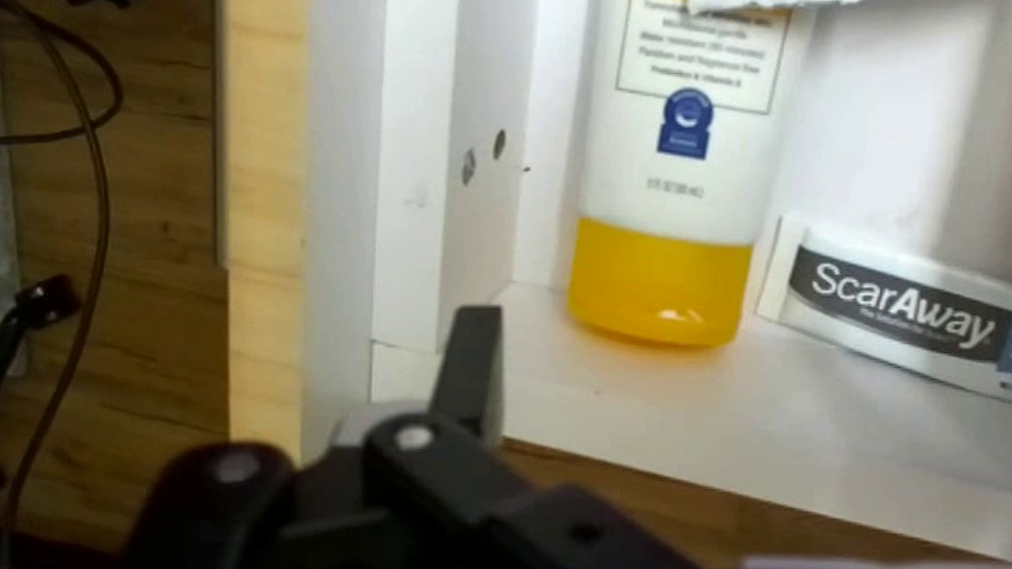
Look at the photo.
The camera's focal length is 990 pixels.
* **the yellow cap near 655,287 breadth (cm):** 2.6
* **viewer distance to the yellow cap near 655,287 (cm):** 24.3
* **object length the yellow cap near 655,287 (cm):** 4.3
